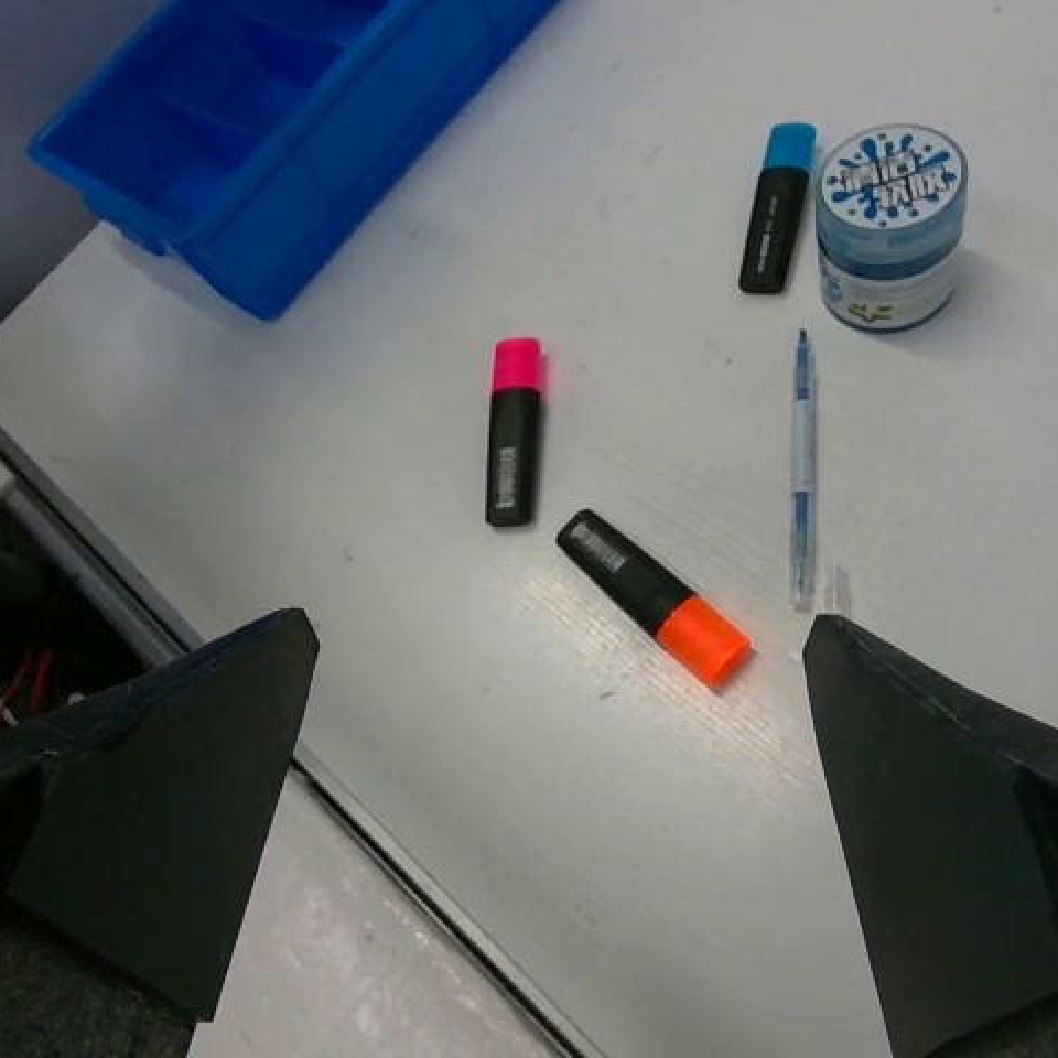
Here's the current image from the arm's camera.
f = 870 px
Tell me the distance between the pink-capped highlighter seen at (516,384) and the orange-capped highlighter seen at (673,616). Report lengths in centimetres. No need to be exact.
15 cm or so.
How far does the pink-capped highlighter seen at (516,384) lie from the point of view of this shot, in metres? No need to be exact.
Somewhere near 0.45 m.
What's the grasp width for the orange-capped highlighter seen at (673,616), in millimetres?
Approximately 25 mm.
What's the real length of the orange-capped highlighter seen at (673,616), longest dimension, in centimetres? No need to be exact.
Around 10 cm, longest side.
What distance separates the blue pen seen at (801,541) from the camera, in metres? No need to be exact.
I'd say 0.39 m.
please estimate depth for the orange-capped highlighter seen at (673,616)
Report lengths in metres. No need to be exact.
0.37 m from the camera.
